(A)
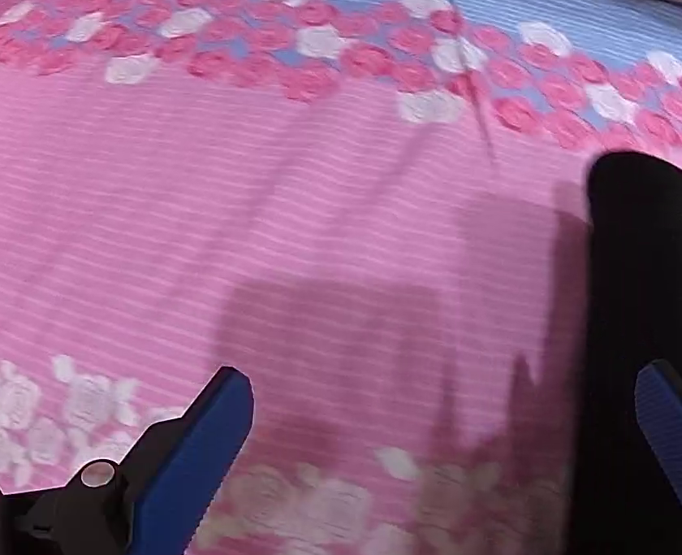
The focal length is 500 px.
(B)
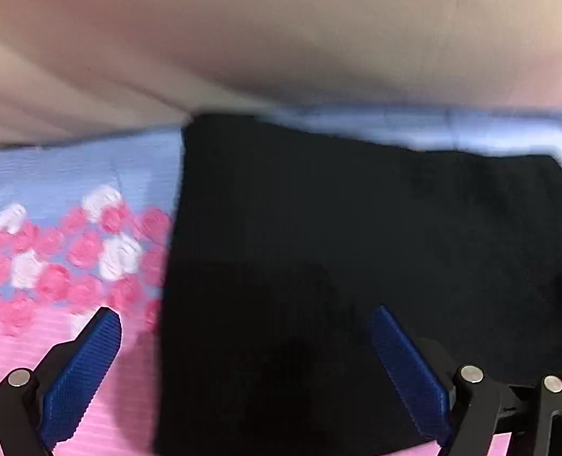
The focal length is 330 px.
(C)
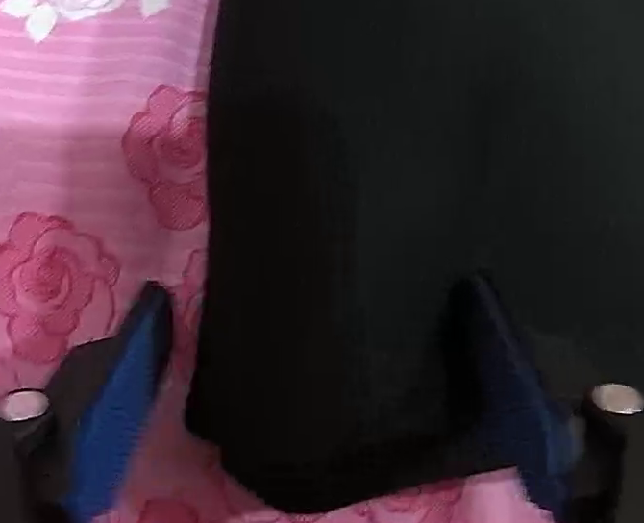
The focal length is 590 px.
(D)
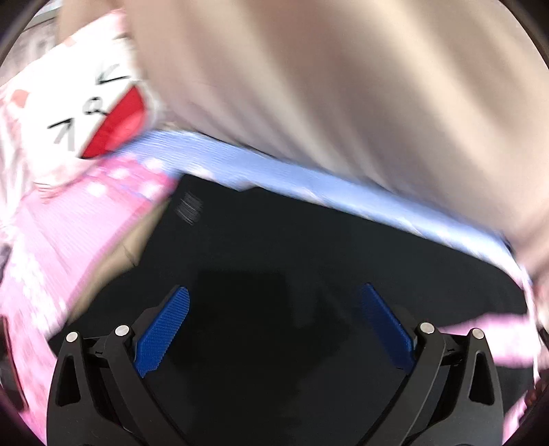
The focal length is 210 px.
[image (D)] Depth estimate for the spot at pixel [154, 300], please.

15.4 cm

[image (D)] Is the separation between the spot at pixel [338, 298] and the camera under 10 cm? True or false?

false

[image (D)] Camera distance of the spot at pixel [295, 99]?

30.0 cm

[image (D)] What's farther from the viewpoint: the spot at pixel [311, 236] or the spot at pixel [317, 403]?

the spot at pixel [311, 236]

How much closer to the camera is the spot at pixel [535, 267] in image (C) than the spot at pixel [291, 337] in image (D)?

2.3 cm

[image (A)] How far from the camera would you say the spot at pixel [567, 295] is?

20.9 cm

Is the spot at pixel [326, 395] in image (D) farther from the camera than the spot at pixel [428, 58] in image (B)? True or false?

false

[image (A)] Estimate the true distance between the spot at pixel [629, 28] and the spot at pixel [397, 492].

37.7 cm

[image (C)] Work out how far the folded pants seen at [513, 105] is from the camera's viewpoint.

13.6 cm

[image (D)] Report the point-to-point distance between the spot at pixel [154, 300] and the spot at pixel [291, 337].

12.2 cm

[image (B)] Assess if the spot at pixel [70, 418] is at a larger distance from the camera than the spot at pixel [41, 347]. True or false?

false

